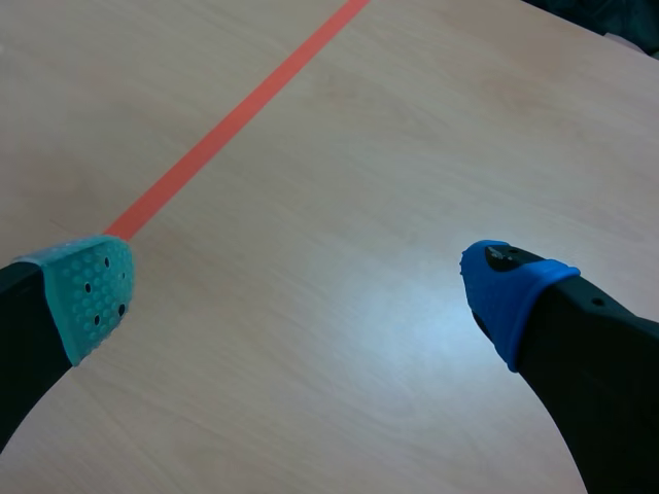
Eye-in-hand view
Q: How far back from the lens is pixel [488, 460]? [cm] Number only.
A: 26.4
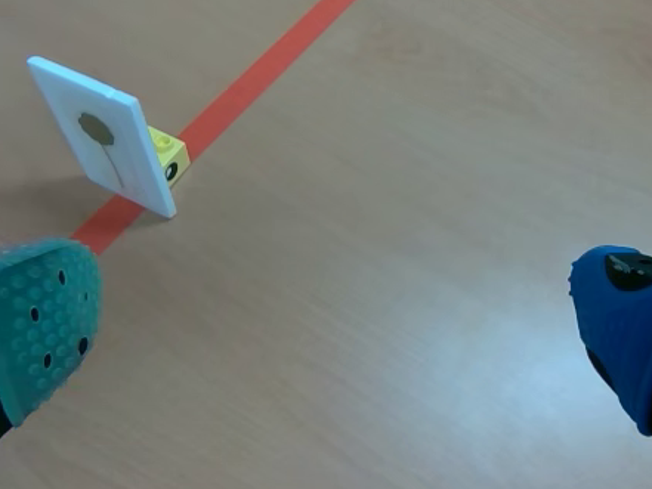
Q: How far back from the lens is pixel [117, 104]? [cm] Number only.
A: 26.1
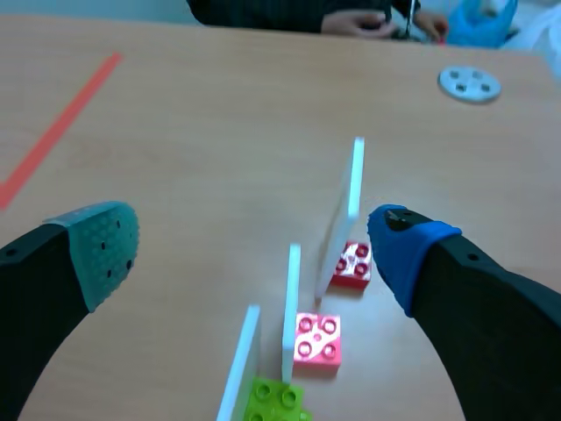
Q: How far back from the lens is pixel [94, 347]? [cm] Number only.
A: 24.1
